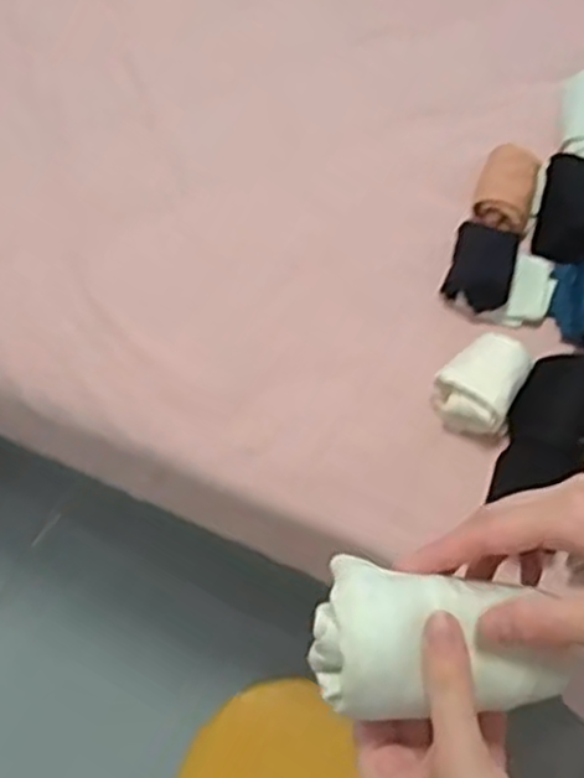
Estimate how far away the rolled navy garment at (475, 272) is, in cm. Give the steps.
Endpoints: (496, 227), (472, 311)
Real size ≈ 7.5 cm
Size in pixels = √((496 − 472)² + (311 − 227)²) = 87 px
Focal length ≈ 900 px
Distance from the camera = focal length × real size ÷ size in pixels = 900 × 7.5 ÷ 87 = 77.6 cm
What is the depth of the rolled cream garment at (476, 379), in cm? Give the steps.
Endpoints: (499, 332), (454, 432)
Real size ≈ 8.9 cm
Size in pixels = √((499 − 454)² + (432 − 332)²) = 110 px
Distance from the camera = focal length × real size ÷ size in pixels = 900 × 8.9 ÷ 110 = 72.8 cm
